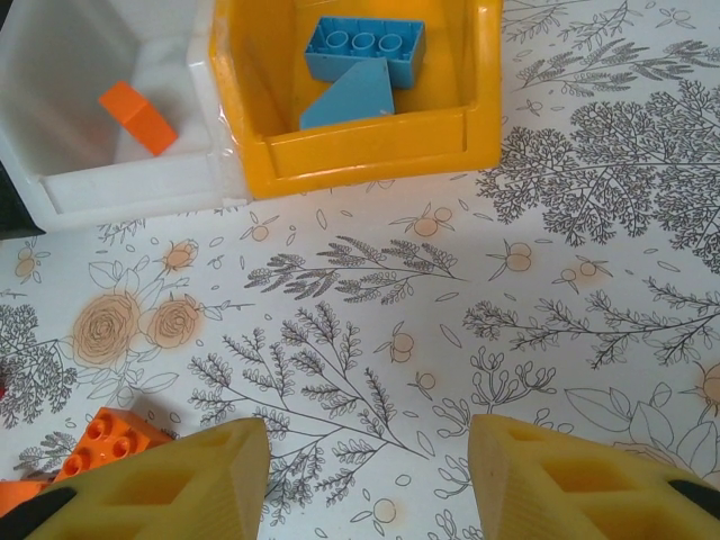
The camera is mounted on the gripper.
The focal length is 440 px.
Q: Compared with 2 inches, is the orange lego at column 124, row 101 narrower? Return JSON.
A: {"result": true}
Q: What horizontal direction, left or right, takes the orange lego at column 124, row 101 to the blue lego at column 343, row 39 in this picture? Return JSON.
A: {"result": "right"}
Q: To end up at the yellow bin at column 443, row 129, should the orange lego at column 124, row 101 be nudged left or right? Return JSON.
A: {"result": "right"}
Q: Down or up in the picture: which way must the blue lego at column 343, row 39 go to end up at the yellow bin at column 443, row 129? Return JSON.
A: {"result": "down"}
